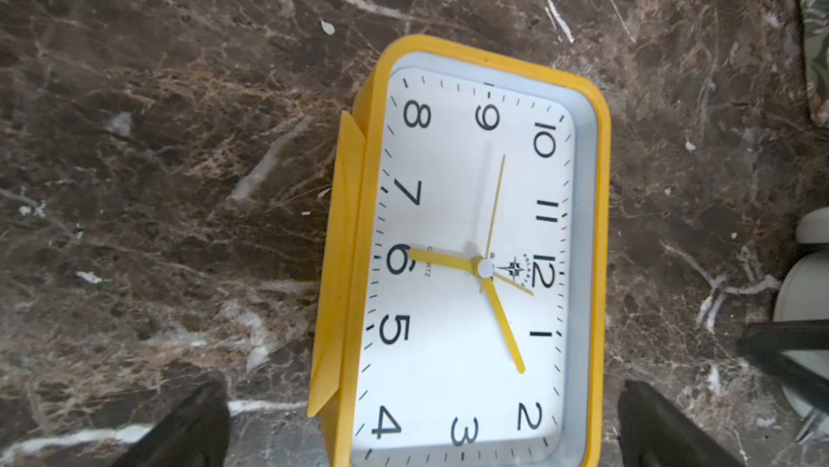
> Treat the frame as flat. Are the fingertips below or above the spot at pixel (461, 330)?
below
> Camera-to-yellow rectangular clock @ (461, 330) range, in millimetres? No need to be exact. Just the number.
145
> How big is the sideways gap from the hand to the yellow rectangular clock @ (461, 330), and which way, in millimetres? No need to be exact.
14 right
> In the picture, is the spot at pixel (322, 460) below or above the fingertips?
below
